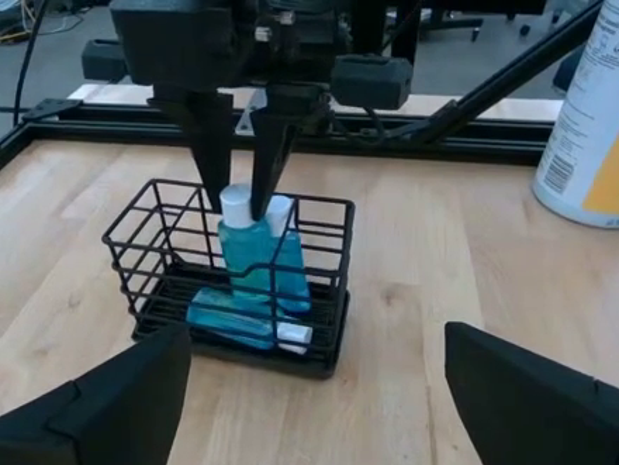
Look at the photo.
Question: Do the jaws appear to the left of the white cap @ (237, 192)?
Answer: No.

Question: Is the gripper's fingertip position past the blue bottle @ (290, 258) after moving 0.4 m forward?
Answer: Yes.

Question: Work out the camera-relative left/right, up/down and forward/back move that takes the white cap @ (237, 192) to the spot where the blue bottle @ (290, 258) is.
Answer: 0.034 m to the right, then 0.041 m down, then 0.026 m forward.

